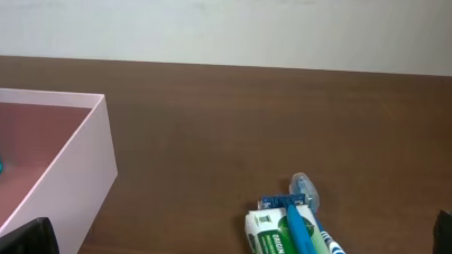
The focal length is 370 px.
1. Moving forward 40cm along where it's aimed, does the hand stay short of the blue toothbrush at pixel column 303, row 187? Write 1 for yes and 0 for no.
0
2. Need the left-right offset of the blue toothbrush at pixel column 303, row 187 wrt the fingertips. Report lengths in cm.
6.4 right
